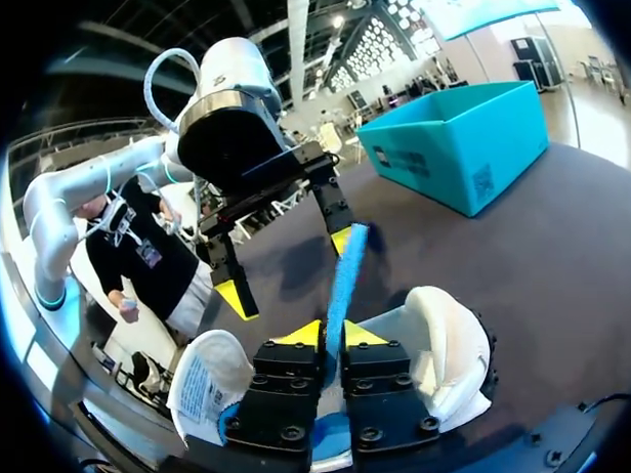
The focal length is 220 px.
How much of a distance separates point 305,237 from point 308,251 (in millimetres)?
75

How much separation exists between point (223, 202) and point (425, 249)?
9.87 inches

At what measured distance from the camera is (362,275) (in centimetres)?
30.2

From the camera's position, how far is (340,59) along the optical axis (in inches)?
195.29

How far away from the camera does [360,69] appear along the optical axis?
495.8 centimetres

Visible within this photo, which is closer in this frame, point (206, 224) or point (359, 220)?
point (206, 224)

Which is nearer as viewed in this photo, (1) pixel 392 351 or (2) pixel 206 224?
(1) pixel 392 351

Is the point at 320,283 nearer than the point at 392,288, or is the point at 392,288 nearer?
the point at 392,288

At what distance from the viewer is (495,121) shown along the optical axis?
0.185m

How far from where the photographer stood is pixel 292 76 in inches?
213.79

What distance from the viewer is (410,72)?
4.318 m

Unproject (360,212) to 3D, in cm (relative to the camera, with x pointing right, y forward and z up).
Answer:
(9.7, 46.2, 5.3)

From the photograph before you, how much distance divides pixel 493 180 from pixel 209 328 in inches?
25.60

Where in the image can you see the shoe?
(447, 344)

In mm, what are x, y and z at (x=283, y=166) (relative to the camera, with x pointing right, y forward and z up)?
(-27, 167, 57)

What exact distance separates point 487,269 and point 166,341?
337.5 cm

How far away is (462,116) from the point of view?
18.2 cm

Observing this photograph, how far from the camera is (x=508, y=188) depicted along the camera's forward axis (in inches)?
9.01
